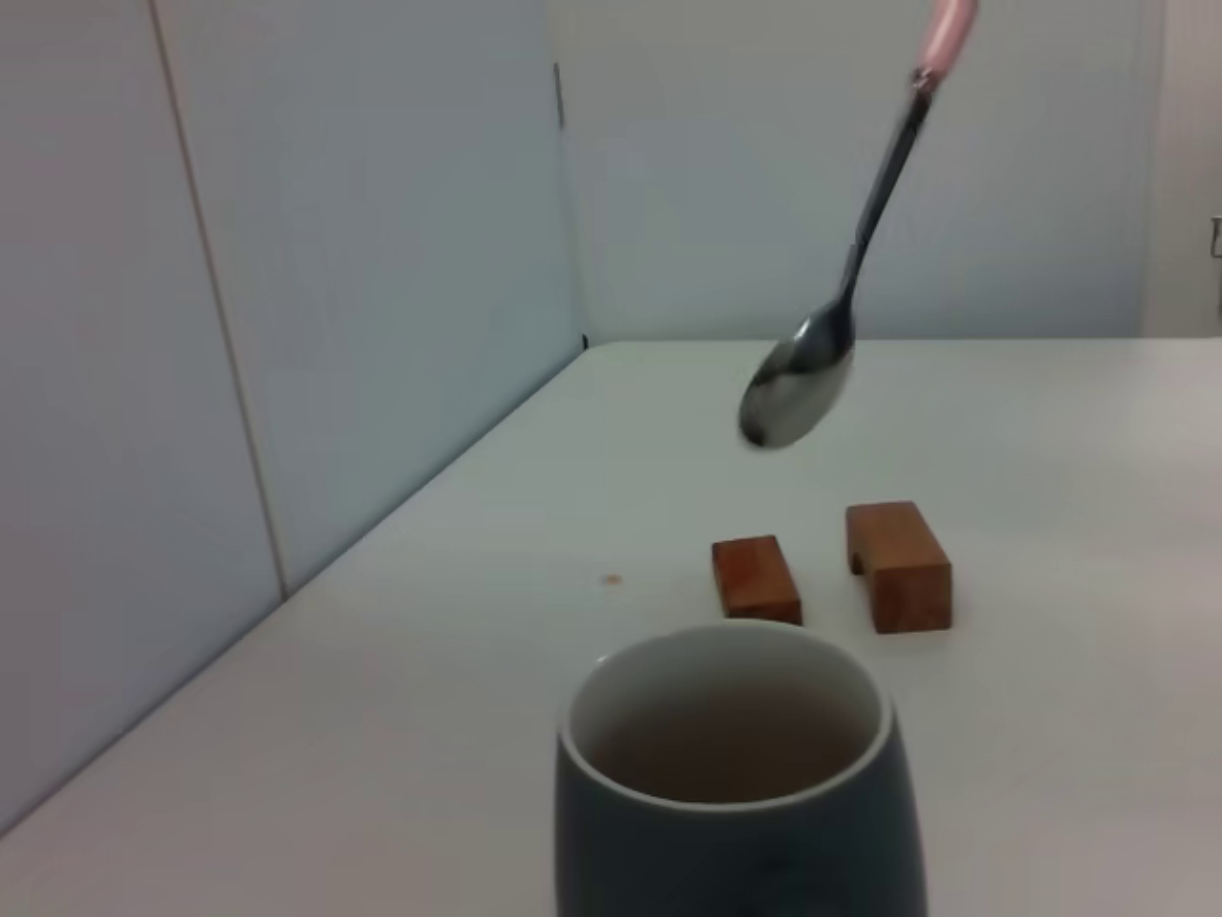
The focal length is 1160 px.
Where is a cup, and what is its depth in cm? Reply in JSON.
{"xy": [732, 765], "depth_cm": 29.9}
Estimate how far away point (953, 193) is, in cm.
75.4
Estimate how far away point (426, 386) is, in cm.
65.6
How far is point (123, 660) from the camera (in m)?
0.451
